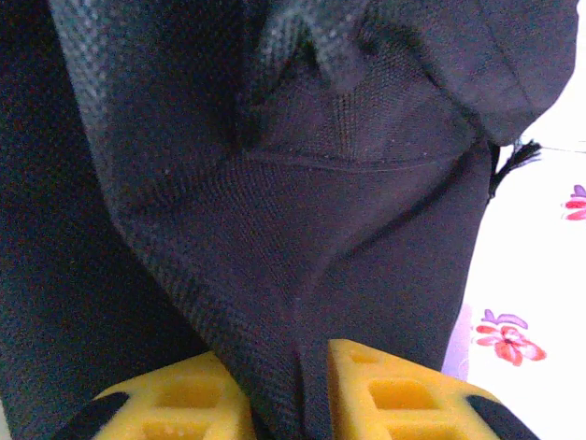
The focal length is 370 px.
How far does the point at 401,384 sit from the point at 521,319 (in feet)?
2.335

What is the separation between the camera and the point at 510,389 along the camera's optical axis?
631 mm

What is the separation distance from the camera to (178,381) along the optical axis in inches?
2.73

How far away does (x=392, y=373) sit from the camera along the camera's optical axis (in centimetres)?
7.2

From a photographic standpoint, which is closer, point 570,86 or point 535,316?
point 570,86

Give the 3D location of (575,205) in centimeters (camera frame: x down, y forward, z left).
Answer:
(-2.5, 65.6, -50.7)

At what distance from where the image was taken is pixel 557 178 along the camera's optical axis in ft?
2.226

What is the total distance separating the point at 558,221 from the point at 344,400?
76.2cm

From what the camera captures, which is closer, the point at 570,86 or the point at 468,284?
the point at 570,86

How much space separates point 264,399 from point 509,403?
2.413ft

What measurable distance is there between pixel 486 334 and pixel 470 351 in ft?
0.139

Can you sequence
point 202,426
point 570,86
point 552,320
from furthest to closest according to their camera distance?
point 552,320 → point 570,86 → point 202,426

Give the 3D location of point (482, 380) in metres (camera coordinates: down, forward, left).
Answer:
(0.287, 0.653, -0.339)

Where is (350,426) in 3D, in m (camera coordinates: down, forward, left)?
(0.033, 0.059, -0.009)

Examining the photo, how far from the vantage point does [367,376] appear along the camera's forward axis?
7.1 centimetres

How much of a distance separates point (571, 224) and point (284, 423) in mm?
772

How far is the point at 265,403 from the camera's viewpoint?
0.062m

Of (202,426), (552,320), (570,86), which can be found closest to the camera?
(202,426)

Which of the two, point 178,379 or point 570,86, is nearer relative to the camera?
point 178,379

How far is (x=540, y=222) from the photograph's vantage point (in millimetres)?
674

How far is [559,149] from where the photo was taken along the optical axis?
68.9 cm

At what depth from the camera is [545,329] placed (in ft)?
2.072

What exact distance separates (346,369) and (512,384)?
0.716m
